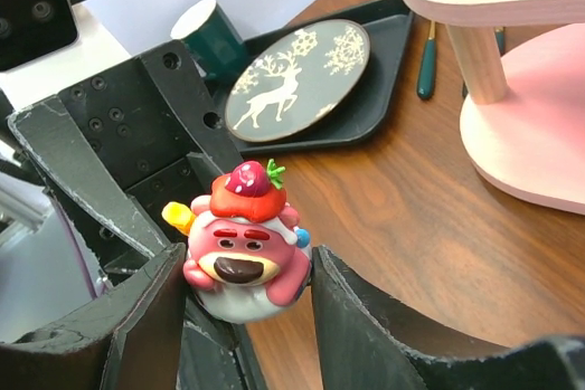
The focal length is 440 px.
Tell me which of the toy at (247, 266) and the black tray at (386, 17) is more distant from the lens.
The black tray.
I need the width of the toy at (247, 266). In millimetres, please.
34 mm.
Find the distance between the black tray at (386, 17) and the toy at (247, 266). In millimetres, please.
547 mm.
